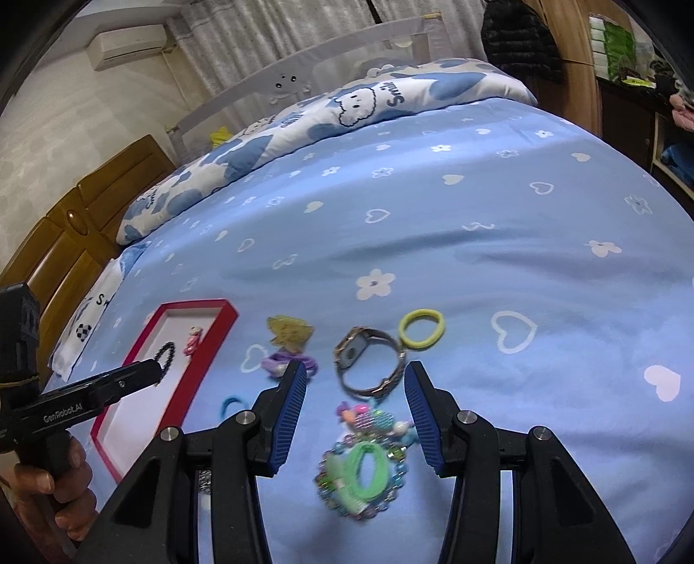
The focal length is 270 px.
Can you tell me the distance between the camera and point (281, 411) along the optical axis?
0.08 metres

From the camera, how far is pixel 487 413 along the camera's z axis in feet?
0.48

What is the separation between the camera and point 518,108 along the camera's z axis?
517 millimetres

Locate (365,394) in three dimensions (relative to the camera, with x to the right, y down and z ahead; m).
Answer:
(0.010, 0.072, 0.191)

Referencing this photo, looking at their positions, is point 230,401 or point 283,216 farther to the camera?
point 283,216

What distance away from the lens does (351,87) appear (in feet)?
2.72

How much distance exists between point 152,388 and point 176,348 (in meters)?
0.07

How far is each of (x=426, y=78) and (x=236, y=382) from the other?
1.06 m

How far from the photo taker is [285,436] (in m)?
0.08

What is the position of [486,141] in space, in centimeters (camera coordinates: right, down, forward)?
(27.8, -32.4, 43.3)

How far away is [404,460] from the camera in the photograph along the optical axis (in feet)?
0.48

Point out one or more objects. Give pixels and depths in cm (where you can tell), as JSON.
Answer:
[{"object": "yellow-green clip", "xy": [289, 332], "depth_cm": 24.4}, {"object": "yellow tie", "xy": [422, 329]}, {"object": "wristwatch", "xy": [367, 360], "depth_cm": 21.8}, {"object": "wooden headboard", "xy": [65, 234]}, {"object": "green tie", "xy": [365, 460]}, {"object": "purple scrunchie", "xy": [283, 359]}]

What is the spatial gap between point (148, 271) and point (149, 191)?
0.87 m

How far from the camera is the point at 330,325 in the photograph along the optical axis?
0.855 ft

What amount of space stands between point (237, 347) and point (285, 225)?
0.812ft

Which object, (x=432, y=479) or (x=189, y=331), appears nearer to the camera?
(x=432, y=479)

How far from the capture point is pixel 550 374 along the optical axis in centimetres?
14.3

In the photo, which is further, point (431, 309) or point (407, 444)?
point (431, 309)
